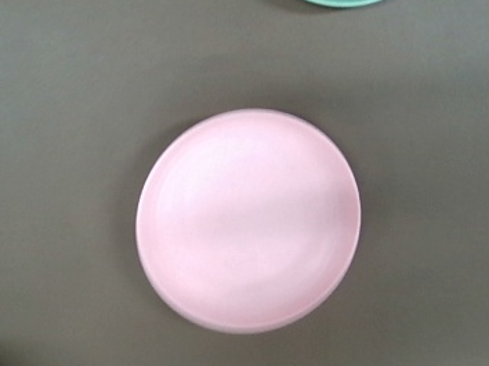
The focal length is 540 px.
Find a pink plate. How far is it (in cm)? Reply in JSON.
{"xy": [249, 210], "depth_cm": 48.8}
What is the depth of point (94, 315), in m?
0.492
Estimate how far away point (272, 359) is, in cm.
53.6
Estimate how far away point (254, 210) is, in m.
0.488
